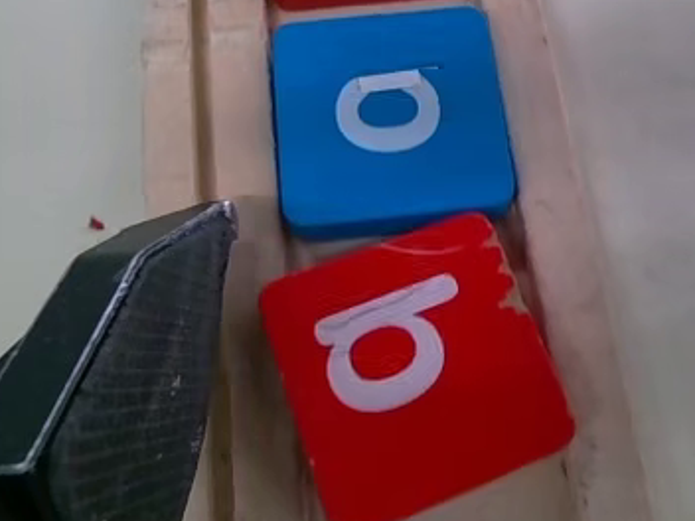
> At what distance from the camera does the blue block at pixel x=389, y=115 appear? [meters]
Estimated at 0.105 meters.
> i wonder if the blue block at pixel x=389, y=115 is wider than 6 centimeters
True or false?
False.
